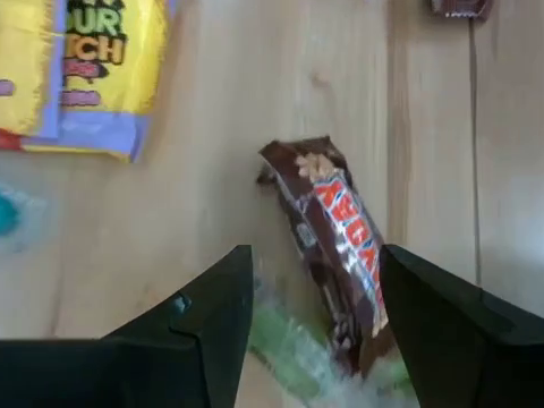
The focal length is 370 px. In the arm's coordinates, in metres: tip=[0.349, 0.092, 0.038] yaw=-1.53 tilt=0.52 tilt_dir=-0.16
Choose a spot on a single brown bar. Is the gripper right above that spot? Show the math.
Single brown bar: at (341, 258)
Going straight down, the gripper lands at: (310, 263)
Error right in the image ≈ 0.010 m
Error up in the image ≈ 0.002 m
Image right, in the arm's axes = (cos(yaw), sin(yaw)) = (cos(-1.53), sin(-1.53)) = (0.041, -0.999)
Image up, in the arm's axes = (-sin(yaw), cos(yaw)) = (0.999, 0.041)
Move = error right * image right + error up * image up = 0.010 * (0.041, -0.999) + 0.002 * (0.999, 0.041) = (0.002, -0.010) m
New position = tip + move = (0.349, 0.092) + (0.002, -0.010) = (0.351, 0.082) m
Length of the move = sqrt(0.002^2 + (-0.010)^2) = 0.010 m
Lined up (within 0.02 m)? 0.010 < 0.02, so yes
